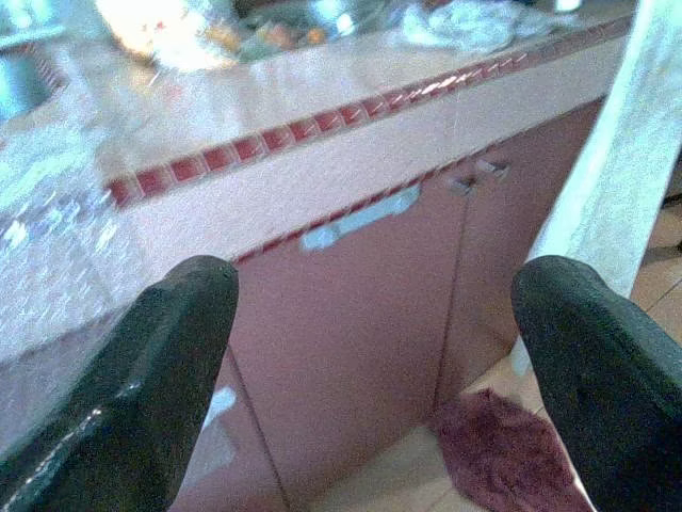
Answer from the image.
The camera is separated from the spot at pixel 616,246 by 24.5 in.
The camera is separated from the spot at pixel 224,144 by 11.2 in.
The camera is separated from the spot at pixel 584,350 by 2.8 in.
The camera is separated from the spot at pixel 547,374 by 3.4 in.
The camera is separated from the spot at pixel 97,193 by 9.6 in.
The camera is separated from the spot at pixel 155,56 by 17.1 in.
